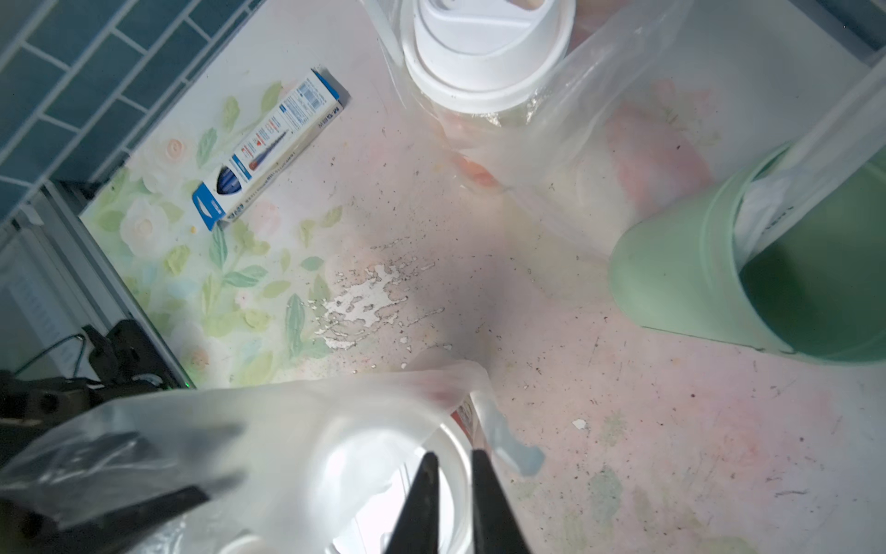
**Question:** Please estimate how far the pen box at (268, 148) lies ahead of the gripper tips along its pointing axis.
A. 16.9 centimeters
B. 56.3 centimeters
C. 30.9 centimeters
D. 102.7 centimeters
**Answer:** C. 30.9 centimeters

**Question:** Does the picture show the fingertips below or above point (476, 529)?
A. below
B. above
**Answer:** B. above

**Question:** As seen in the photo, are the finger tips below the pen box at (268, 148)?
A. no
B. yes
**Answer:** B. yes

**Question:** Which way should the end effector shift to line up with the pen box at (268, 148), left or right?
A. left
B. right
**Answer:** A. left

